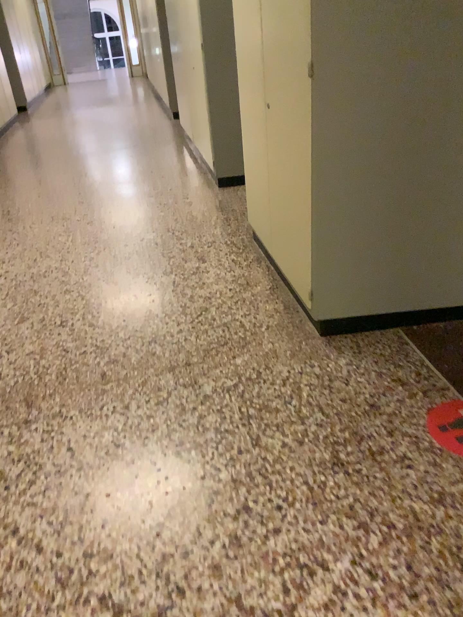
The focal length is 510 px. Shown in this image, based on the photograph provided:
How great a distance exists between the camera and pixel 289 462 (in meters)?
1.77

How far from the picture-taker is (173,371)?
2297 millimetres

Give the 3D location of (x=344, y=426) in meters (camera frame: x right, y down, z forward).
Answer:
(0.42, 0.46, 1.90)

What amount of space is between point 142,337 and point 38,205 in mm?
2730

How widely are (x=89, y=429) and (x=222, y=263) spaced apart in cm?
150

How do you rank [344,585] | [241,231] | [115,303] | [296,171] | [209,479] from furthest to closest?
1. [241,231]
2. [115,303]
3. [296,171]
4. [209,479]
5. [344,585]

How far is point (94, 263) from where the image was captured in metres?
3.42

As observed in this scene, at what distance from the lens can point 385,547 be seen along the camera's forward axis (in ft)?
4.82

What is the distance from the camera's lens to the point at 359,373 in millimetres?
2154

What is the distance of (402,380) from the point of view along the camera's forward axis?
6.85 ft

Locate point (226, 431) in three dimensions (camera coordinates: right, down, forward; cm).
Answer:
(-1, 49, 193)

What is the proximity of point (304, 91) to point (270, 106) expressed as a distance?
0.38m

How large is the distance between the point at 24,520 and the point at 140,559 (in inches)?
17.3

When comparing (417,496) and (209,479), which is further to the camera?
(209,479)

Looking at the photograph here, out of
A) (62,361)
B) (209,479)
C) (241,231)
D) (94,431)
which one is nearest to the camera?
(209,479)

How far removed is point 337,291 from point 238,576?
124 centimetres

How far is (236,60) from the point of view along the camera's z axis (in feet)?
9.41

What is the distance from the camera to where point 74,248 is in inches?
145

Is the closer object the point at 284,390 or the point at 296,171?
the point at 284,390

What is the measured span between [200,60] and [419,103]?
9.53 ft

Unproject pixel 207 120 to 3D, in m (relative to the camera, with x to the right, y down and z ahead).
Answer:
(-0.20, -1.54, 4.34)

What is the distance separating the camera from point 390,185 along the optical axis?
6.72ft

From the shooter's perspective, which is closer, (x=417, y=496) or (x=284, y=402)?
(x=417, y=496)
